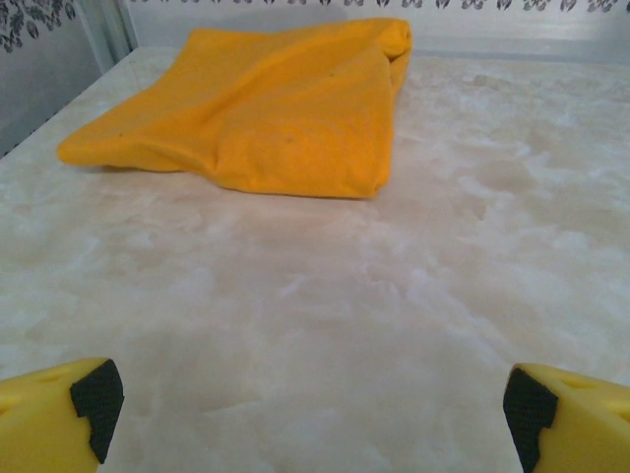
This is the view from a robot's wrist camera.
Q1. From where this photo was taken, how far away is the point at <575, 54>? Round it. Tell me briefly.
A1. The z-distance from the camera to the point at <575, 54> is 16 inches.

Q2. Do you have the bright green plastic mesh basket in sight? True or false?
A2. False.

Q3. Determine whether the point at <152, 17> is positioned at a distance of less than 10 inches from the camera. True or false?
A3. False.

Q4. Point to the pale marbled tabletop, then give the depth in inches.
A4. <345, 296>, 7 inches

